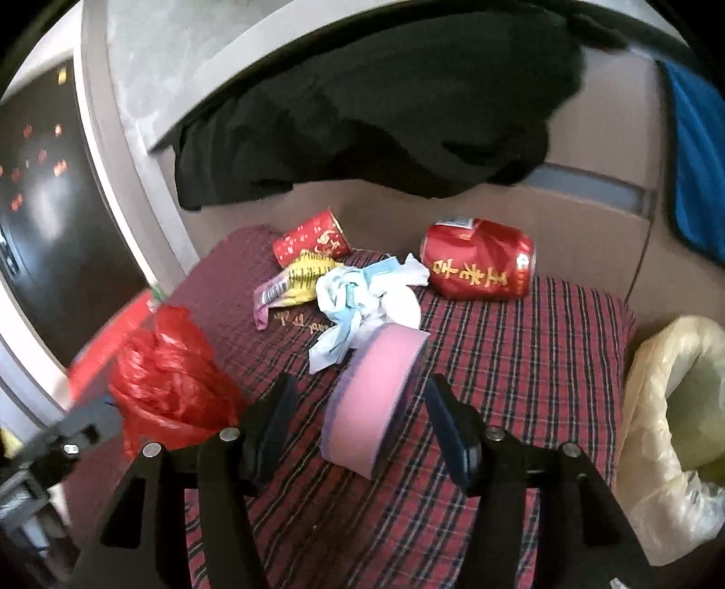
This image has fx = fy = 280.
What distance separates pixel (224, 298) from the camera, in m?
0.344m

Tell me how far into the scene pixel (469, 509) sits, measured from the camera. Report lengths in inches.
4.7in

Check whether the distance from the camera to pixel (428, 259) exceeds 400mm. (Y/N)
N

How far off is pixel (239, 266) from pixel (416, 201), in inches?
10.7in

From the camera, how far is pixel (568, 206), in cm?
19.1cm

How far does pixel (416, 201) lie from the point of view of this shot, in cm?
28.1cm

